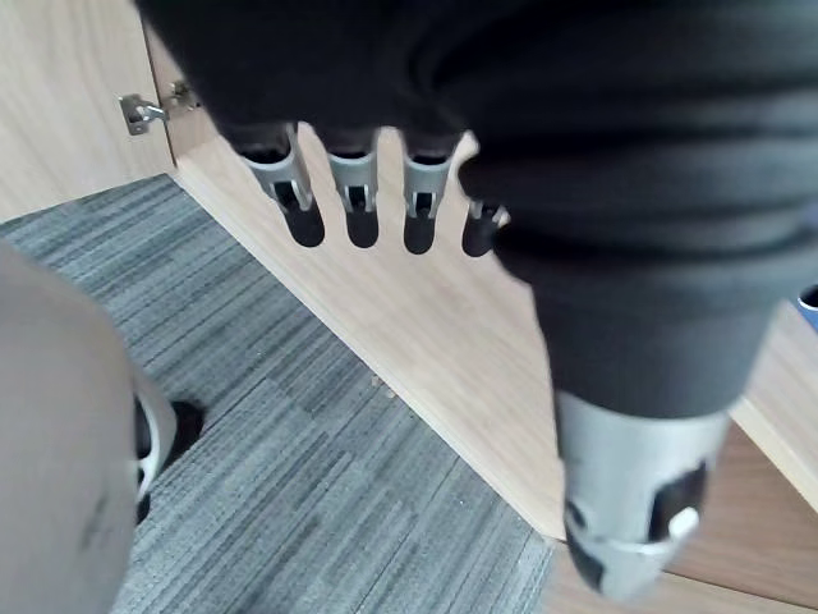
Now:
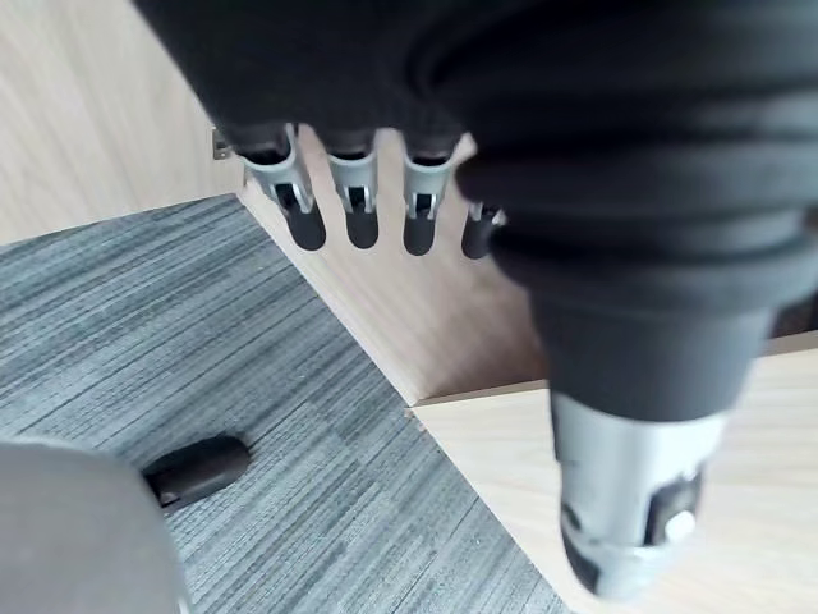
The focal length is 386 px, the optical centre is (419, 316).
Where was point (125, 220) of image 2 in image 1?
[59, 214]
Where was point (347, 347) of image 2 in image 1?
[304, 321]
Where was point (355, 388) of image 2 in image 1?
[317, 361]
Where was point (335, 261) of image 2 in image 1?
[277, 232]
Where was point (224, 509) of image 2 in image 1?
[187, 492]
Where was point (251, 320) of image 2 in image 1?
[199, 302]
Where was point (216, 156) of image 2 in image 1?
[132, 131]
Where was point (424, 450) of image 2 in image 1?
[397, 417]
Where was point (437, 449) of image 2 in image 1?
[410, 414]
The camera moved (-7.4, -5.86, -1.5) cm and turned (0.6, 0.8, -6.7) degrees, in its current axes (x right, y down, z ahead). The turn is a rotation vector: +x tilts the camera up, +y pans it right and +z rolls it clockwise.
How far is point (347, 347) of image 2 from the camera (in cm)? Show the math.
Same point in image 1: (304, 321)
Lens distortion: small
Without the rotation = (304, 321) rotated by (-0.6, -0.8, 6.7) degrees = (298, 311)
Disparity in x = 298 - 347 = -49 px
Pixels from centre = 298 - 419 = -121 px
Depth = (focal length × move right - pixels from centre × move ahead) / disparity = (386 × (-7.4) - (-121) × (-1.5)) / (-49) = (-2856.4 - 181.5) / (-49) = -3037.9 / (-49) = 62.0 cm
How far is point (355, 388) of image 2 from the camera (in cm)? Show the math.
Same point in image 1: (317, 361)
Lens distortion: small
Without the rotation = (317, 361) rotated by (-0.6, -0.8, 6.7) degrees = (306, 353)
Disparity in x = 306 - 355 = -49 px
Pixels from centre = 306 - 419 = -113 px
Depth = (focal length × move right - pixels from centre × move ahead) / disparity = (386 × (-7.4) - (-113) × (-1.5)) / (-49) = (-2856.4 - 169.5) / (-49) = -3025.9 / (-49) = 61.8 cm
